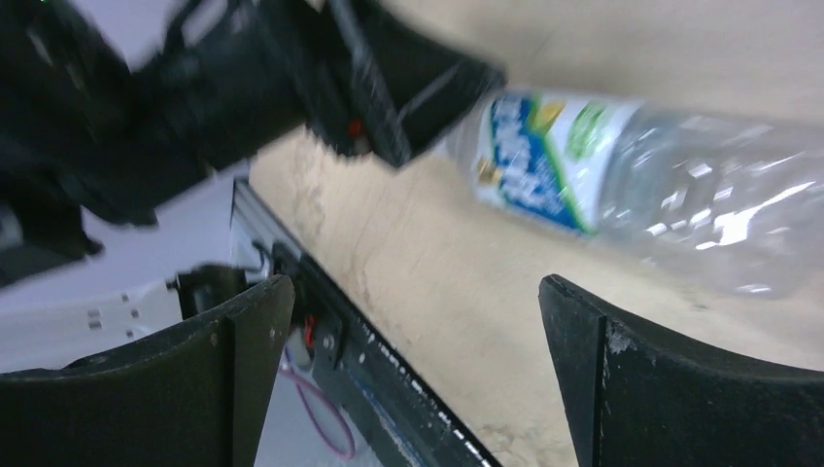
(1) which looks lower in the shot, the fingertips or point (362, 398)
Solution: point (362, 398)
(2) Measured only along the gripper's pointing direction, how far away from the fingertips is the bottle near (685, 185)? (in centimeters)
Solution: 6.6 centimeters
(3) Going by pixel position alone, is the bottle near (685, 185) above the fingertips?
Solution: yes
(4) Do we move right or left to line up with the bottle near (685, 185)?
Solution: right
